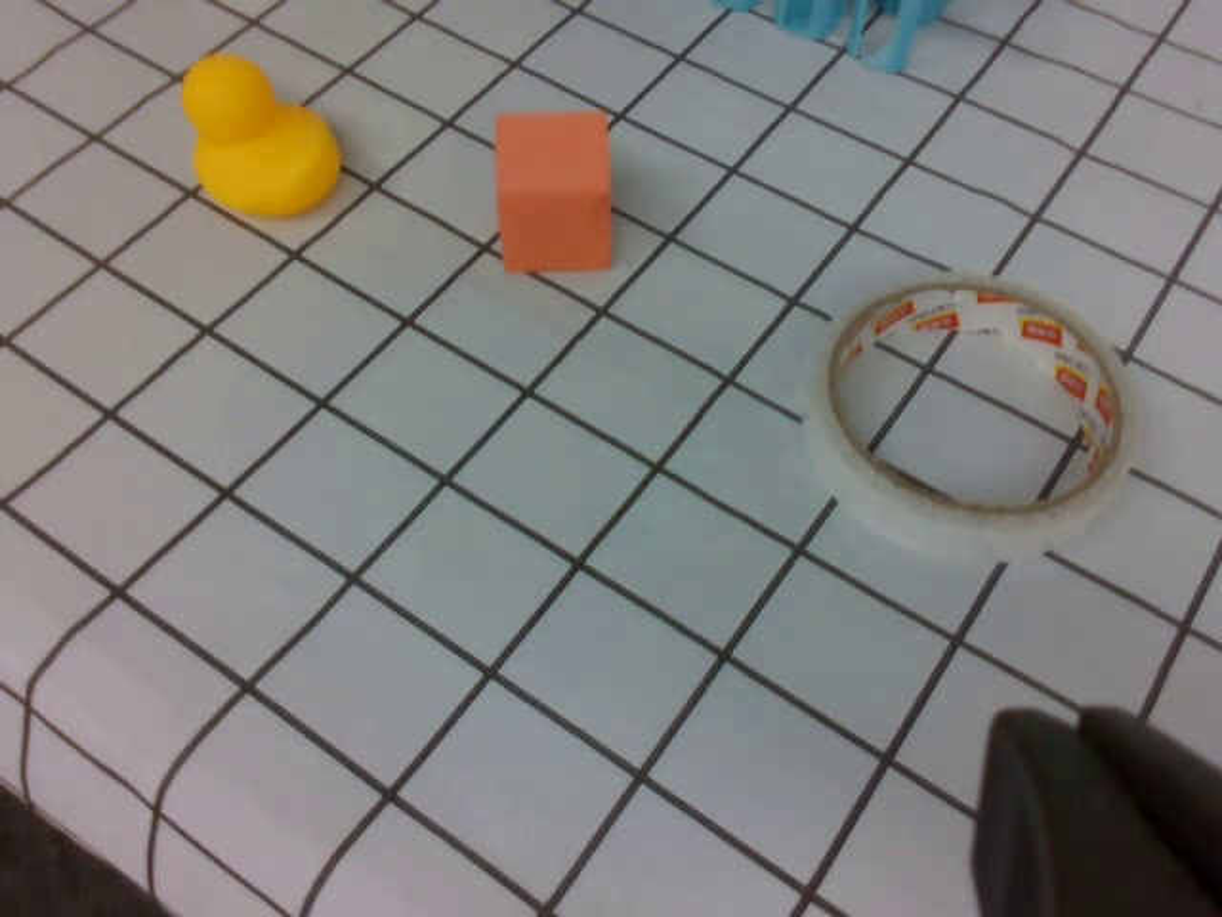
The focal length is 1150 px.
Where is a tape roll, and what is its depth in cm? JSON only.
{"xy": [944, 526], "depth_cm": 32.5}
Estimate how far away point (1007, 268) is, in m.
0.397
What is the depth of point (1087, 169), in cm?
42.4
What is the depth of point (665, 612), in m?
0.326
